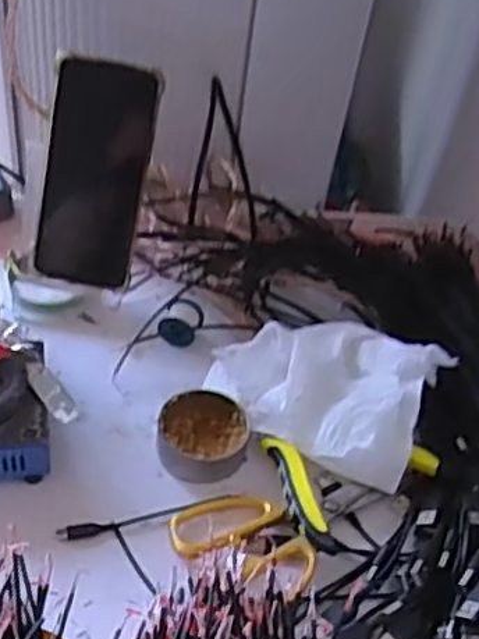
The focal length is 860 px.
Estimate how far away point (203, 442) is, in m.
0.59
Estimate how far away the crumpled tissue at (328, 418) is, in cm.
61.2
